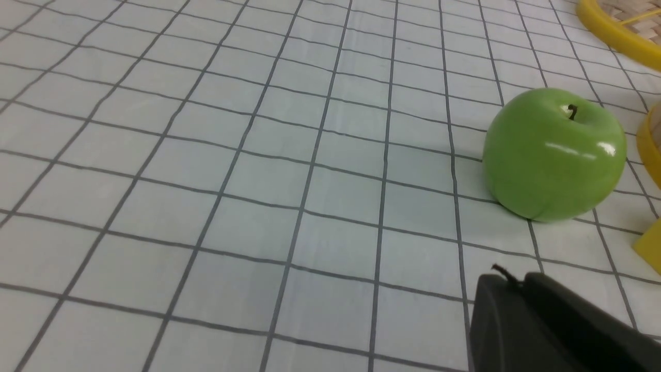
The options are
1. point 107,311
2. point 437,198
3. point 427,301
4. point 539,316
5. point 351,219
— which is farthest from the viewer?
point 437,198

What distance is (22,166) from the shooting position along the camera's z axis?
255mm

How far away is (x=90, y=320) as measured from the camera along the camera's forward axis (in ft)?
0.665

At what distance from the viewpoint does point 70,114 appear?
290mm

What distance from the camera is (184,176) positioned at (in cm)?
27.1

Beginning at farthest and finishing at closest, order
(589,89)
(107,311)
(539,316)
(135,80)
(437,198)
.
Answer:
1. (589,89)
2. (135,80)
3. (437,198)
4. (107,311)
5. (539,316)

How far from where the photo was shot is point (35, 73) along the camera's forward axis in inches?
12.27

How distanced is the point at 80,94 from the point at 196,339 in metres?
0.193

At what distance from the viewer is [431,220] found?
282 millimetres

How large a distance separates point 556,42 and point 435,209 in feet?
1.049

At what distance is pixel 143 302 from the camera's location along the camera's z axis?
0.698 ft

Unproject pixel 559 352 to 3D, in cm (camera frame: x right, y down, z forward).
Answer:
(4.2, 3.0, 8.7)

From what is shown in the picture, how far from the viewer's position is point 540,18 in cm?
53.6

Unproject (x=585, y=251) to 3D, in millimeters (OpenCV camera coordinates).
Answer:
(155, 37, 288)

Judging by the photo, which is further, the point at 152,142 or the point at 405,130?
the point at 405,130

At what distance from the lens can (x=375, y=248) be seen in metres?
0.259

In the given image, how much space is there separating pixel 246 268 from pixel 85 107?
159 mm

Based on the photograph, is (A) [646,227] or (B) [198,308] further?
(A) [646,227]

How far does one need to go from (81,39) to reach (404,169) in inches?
10.11

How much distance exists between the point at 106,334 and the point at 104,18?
276 millimetres

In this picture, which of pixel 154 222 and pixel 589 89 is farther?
pixel 589 89

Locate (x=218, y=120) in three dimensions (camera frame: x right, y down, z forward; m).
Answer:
(-0.077, -0.048, 0.311)

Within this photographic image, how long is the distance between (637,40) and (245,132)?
440mm
